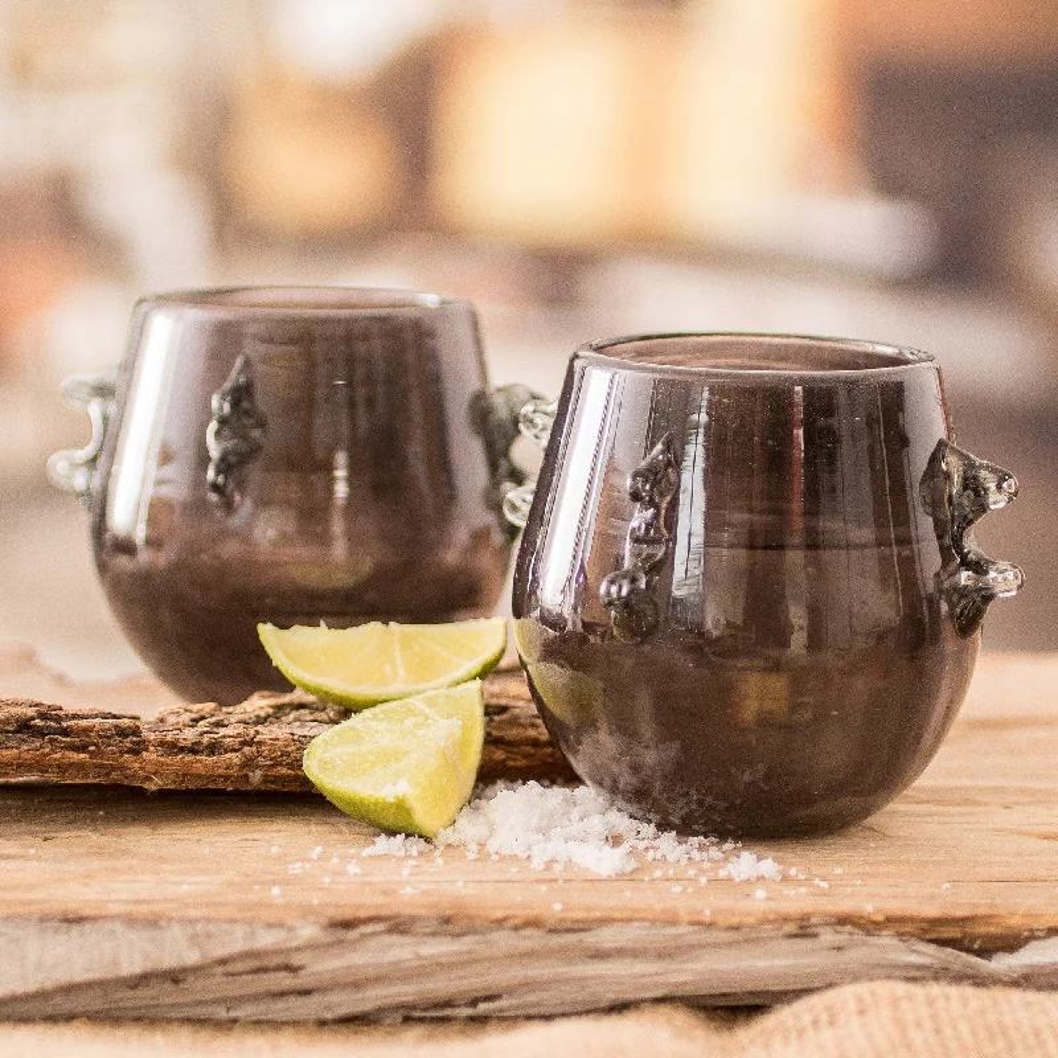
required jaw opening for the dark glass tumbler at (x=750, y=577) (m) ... 0.097
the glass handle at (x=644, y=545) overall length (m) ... 0.041
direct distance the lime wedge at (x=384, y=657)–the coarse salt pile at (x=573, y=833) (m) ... 0.074
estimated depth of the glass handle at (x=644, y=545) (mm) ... 475
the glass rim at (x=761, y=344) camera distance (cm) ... 53.1
